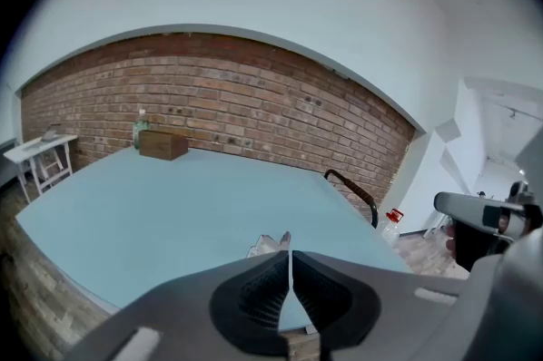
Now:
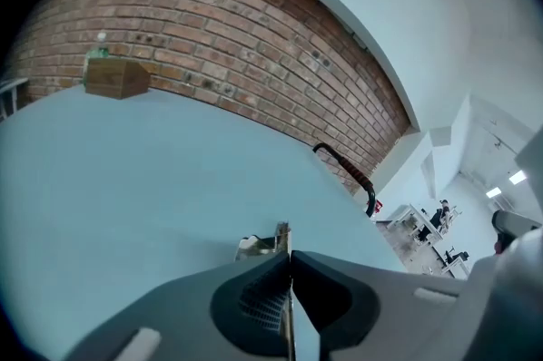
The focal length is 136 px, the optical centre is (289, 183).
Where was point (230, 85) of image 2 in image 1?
[248, 139]
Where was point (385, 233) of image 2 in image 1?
[422, 243]
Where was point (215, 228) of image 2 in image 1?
[249, 236]
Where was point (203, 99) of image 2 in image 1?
[230, 152]
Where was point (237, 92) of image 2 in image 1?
[255, 143]
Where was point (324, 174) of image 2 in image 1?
[331, 196]
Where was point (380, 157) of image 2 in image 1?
[393, 168]
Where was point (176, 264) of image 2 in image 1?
[229, 252]
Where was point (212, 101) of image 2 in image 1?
[237, 152]
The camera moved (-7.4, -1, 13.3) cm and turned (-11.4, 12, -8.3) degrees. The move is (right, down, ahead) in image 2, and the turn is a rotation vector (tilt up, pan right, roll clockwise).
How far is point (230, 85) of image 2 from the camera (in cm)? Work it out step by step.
Match in image 1: (248, 139)
Lens distortion: too large to triangulate
Depth ≈ 49.3 cm
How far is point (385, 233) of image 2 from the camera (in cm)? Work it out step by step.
Match in image 1: (422, 243)
Lens distortion: too large to triangulate
Depth ≈ 224.0 cm
